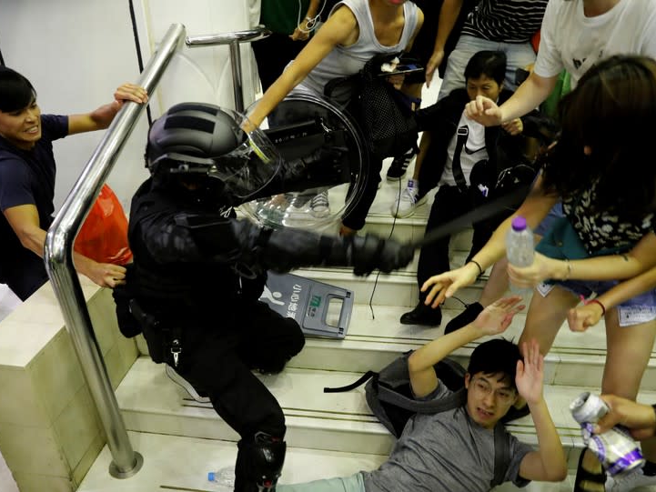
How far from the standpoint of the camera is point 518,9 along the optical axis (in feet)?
6.43

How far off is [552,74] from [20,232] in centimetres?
174

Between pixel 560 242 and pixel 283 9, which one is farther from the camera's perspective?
pixel 283 9

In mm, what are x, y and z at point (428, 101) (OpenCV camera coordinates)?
(652, -933, 3295)

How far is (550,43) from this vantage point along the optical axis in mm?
1506

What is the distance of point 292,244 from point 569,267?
2.19 ft

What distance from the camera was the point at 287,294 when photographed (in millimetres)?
2206

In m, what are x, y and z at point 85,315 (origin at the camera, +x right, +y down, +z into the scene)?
(-0.68, 0.19, 1.44)

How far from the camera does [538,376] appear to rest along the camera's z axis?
141cm

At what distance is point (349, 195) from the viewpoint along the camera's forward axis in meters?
2.17

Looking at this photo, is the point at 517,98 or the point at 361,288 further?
the point at 361,288

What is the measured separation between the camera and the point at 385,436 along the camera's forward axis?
1874mm

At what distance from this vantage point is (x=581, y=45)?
4.61 feet

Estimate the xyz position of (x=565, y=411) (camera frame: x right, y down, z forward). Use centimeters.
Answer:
(90, 63, 192)

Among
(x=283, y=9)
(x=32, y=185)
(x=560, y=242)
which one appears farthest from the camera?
(x=283, y=9)

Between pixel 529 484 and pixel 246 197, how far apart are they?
4.66 feet

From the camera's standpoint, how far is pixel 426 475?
1.60 metres

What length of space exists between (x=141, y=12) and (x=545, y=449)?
89.4 inches

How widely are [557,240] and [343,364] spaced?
1020 mm

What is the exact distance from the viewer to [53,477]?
70.3 inches

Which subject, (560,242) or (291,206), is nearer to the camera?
(560,242)

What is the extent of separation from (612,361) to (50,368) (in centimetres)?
167

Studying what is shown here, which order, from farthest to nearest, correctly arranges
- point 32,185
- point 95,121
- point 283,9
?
point 283,9
point 95,121
point 32,185
